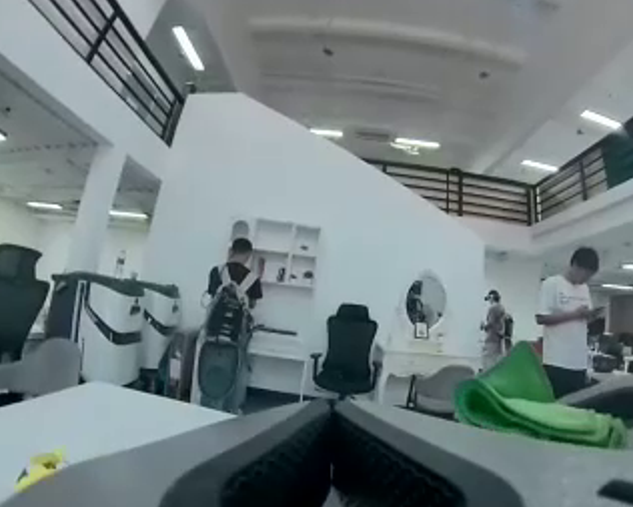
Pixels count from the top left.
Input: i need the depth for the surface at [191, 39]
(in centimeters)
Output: 447 centimeters
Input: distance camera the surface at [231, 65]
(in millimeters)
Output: 4668 millimeters
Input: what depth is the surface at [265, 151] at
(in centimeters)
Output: 332 centimeters
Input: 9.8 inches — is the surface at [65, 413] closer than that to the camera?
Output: No
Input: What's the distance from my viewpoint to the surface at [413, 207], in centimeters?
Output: 320 centimeters
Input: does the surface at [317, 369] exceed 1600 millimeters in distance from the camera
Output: Yes
